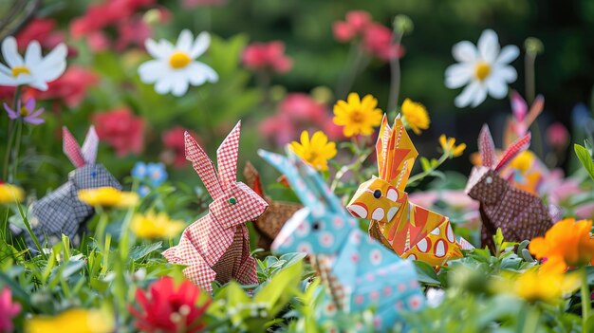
The origami bunny at pixel x=220, y=222 and the dark red origami bunny at pixel x=505, y=195: which is the larger item? Answer: The origami bunny.
What distance separates the origami bunny at pixel x=220, y=222 from the camera? Answer: 72 cm.
